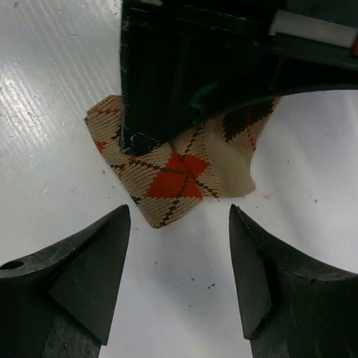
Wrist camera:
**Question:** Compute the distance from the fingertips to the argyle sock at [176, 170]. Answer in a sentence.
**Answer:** The separation between the fingertips and the argyle sock at [176, 170] measures 1.6 inches.

